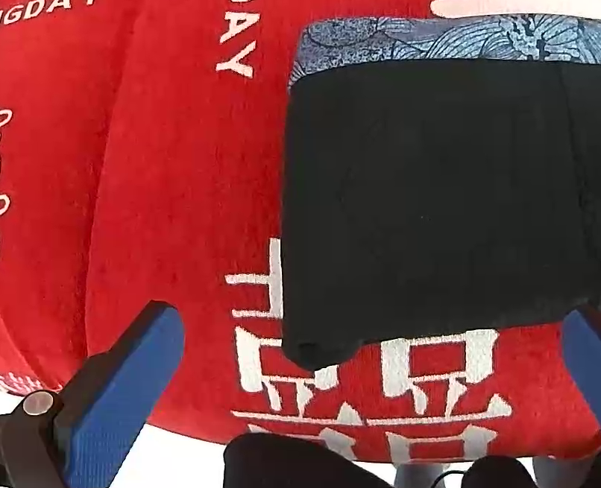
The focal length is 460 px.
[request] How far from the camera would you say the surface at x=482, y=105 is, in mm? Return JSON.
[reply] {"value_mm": 232}
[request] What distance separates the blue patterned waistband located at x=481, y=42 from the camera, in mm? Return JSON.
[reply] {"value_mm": 234}
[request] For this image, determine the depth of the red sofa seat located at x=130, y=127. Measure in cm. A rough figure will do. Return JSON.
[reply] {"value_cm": 37}
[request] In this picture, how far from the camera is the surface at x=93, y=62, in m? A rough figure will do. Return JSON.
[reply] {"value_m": 0.40}
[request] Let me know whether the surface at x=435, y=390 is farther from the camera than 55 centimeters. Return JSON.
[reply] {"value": false}
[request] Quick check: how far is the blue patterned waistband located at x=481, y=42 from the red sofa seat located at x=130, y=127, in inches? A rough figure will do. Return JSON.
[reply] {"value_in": 11}
